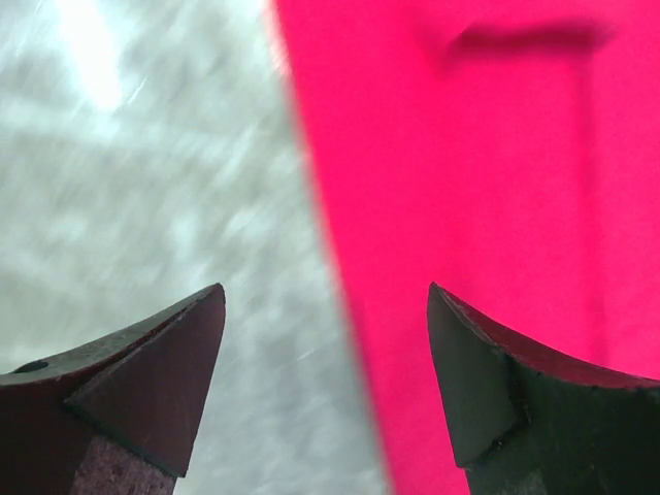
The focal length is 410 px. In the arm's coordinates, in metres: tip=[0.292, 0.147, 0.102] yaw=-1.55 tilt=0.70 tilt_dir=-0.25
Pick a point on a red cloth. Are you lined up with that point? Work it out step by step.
Red cloth: pixel (491, 172)
Spot straight below the gripper: (296, 245)
Offset right in the picture ≈ 0.120 m
Offset up in the picture ≈ 0.043 m
Picture right, in the arm's axes = (cos(yaw), sin(yaw)) = (cos(-1.55), sin(-1.55)) = (0.021, -1.000)
Picture up, in the arm's axes = (-sin(yaw), cos(yaw)) = (1.000, 0.021)
Move = offset right * picture right + offset up * picture up = 0.120 * (0.021, -1.000) + 0.043 * (1.000, 0.021) = (0.046, -0.119) m
New position = tip + move = (0.292, 0.147) + (0.046, -0.119) = (0.338, 0.028) m
Length of the move = sqrt(0.046^2 + (-0.119)^2) = 0.128 m
Lined up (within 0.02 m)? 0.128 >= 0.02, so no
